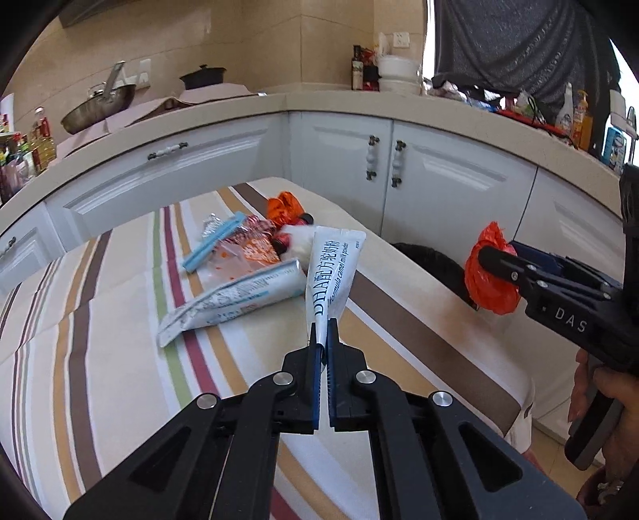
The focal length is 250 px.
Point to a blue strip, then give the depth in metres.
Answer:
[213,242], 0.232 metres

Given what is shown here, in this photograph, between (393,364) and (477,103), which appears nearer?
(393,364)

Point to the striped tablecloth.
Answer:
(100, 320)

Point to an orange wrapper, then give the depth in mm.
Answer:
[284,206], 282 mm

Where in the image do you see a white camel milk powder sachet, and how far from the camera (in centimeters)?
(333, 268), 14.9 centimeters

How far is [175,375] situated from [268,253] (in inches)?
5.42

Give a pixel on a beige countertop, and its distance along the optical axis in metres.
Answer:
[279,104], 0.647 metres

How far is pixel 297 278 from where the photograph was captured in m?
0.193

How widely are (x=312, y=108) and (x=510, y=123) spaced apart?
21.03 inches

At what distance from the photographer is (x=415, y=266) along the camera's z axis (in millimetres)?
242

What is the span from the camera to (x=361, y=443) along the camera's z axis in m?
0.116

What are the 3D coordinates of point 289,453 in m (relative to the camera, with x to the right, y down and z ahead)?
(-0.019, 0.106, 0.110)

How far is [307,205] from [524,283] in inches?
11.90

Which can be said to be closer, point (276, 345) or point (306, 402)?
point (306, 402)

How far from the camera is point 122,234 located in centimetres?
30.9

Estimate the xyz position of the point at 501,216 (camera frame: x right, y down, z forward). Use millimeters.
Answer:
(369, -107, 399)

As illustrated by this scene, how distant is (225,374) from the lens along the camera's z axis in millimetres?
151

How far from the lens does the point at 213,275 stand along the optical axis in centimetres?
23.1

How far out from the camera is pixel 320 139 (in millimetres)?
672

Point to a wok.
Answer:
[100, 106]

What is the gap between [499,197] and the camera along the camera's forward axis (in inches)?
15.17

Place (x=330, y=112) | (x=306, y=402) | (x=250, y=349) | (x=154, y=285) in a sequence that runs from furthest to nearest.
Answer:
1. (x=330, y=112)
2. (x=154, y=285)
3. (x=250, y=349)
4. (x=306, y=402)

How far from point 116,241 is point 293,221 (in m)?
0.308
